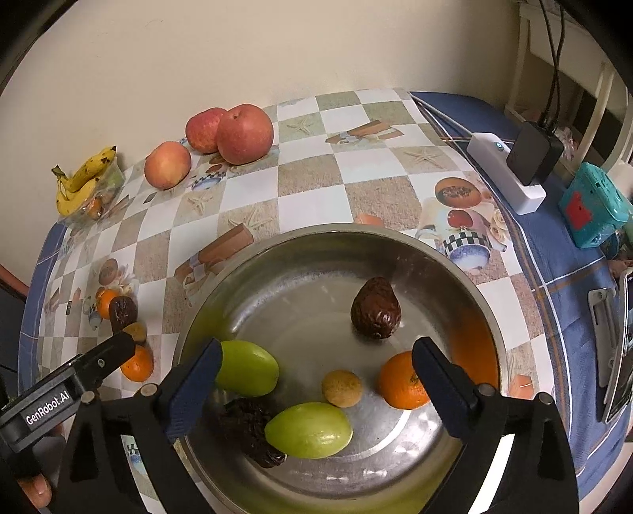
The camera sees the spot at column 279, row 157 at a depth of 27 centimeters.
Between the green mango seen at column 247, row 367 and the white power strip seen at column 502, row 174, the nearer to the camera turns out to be the green mango.
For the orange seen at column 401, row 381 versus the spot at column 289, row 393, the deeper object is the spot at column 289, row 393.
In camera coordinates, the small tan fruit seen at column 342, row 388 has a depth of 14 centimeters.
